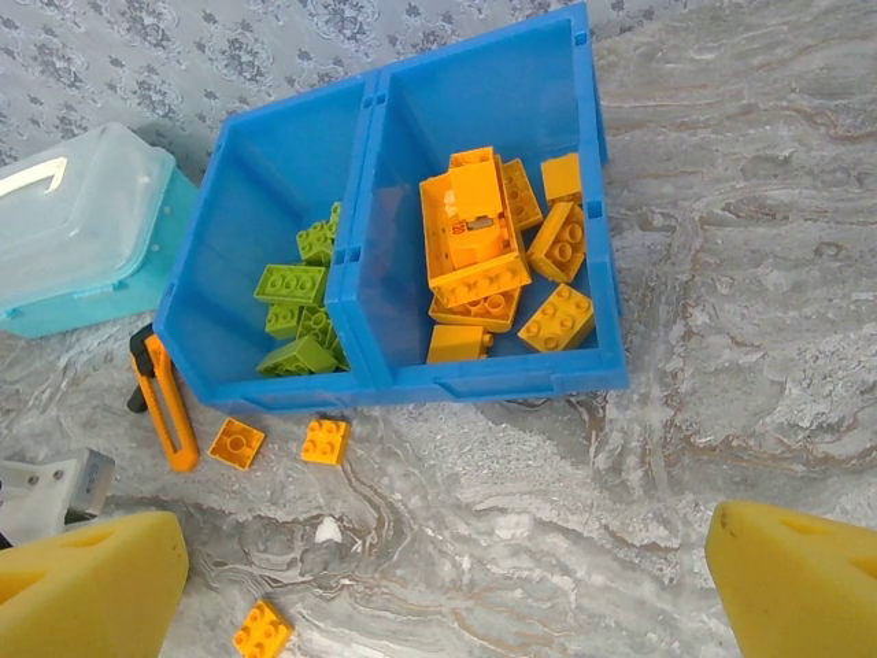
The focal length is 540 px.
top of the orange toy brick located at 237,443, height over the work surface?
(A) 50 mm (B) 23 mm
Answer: (B)
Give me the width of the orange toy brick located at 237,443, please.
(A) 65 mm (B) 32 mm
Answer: (B)
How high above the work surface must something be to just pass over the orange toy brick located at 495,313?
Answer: 27 mm.
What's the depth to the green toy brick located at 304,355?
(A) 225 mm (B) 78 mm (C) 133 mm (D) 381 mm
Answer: (D)
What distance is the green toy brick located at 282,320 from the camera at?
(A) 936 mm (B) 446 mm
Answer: (B)
